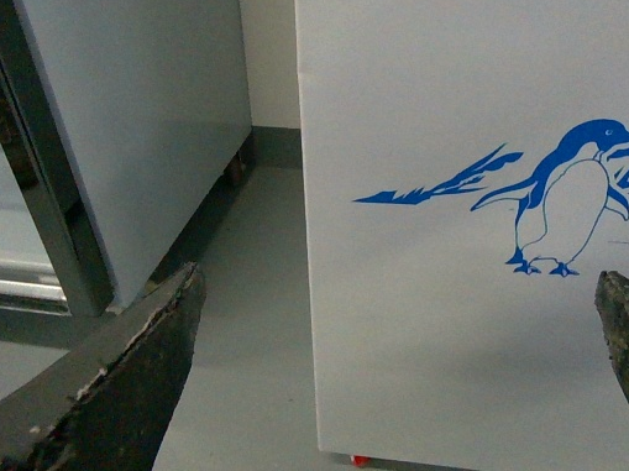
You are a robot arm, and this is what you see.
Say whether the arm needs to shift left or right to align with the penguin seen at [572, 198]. Should be right.
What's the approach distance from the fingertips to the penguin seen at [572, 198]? 200 mm from the fingertips.
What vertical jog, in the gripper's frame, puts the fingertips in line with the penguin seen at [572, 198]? You'd move 104 mm down.
